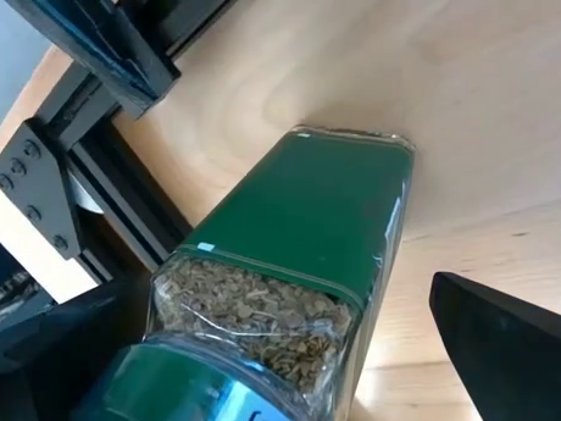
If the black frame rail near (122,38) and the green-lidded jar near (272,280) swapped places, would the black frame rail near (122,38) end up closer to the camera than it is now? yes
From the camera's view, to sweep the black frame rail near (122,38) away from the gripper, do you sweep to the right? no
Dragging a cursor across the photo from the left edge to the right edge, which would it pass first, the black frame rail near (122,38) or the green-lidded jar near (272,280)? the black frame rail
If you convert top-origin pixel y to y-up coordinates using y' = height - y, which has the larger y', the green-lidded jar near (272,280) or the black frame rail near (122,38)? the black frame rail
